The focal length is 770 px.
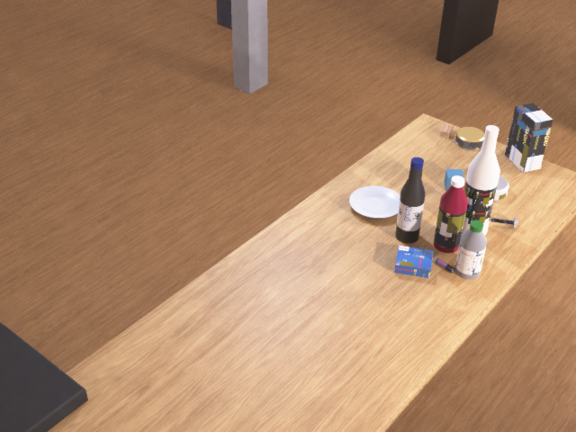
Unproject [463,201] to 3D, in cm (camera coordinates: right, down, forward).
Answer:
(41.6, -3.5, 183.8)

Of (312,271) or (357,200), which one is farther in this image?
(357,200)

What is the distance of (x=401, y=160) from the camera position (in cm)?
224.9

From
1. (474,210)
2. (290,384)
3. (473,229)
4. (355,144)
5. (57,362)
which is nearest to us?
(290,384)

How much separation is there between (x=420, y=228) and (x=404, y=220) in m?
0.11

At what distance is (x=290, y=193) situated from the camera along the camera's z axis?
3572 mm

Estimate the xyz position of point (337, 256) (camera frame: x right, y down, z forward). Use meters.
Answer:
(0.123, 0.099, 1.908)

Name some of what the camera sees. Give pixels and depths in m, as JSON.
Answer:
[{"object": "bottle", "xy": [482, 182], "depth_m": 1.865}]

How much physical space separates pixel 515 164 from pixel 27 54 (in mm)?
3398

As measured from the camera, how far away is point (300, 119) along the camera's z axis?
13.452 feet

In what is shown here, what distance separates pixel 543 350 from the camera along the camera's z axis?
2818 mm

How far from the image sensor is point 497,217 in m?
2.04

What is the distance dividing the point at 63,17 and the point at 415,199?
390.7 centimetres

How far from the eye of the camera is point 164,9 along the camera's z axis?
5.22 m

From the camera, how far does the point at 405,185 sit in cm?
187.2

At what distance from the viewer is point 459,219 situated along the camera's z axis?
1.86 m

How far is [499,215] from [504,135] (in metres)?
2.07
